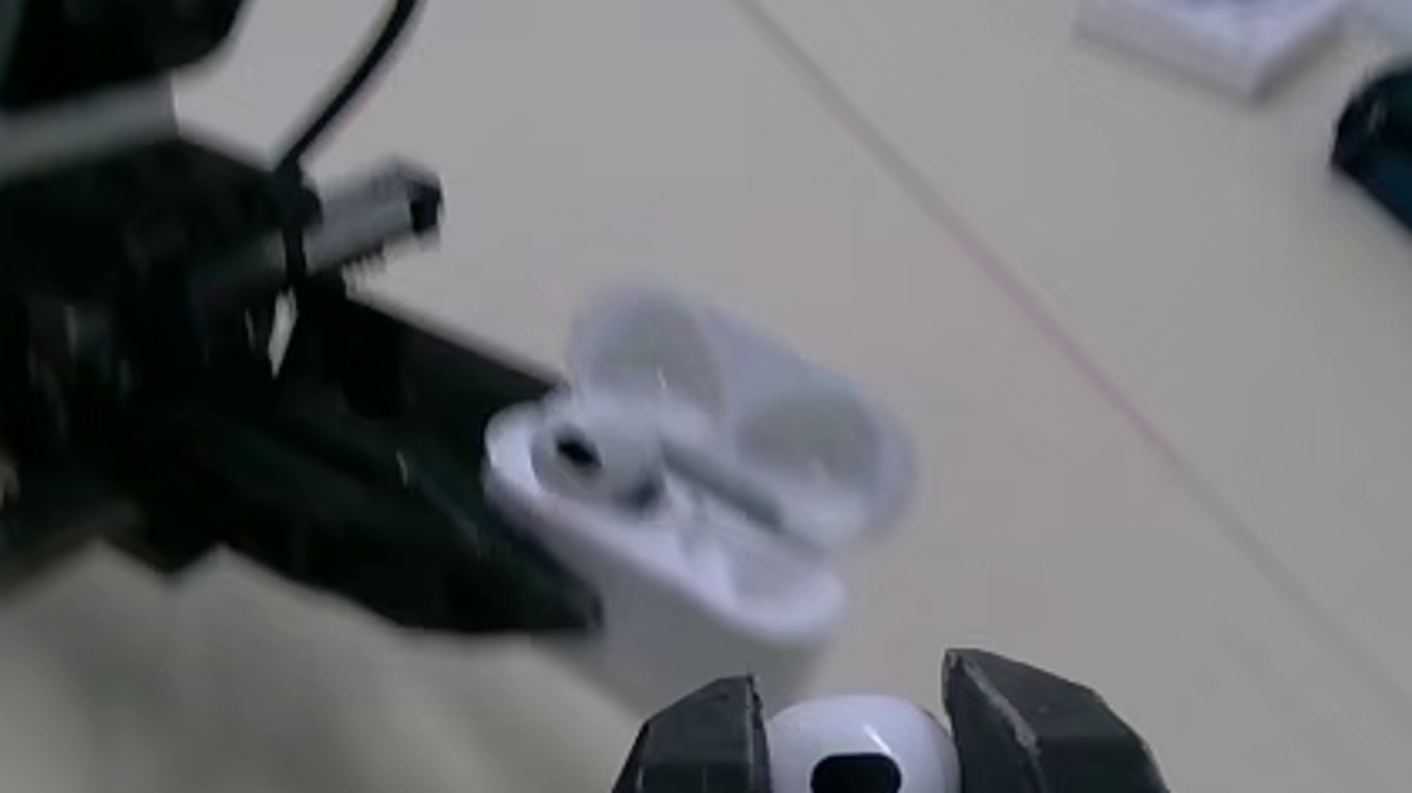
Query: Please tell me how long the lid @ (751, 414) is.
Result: 52 millimeters
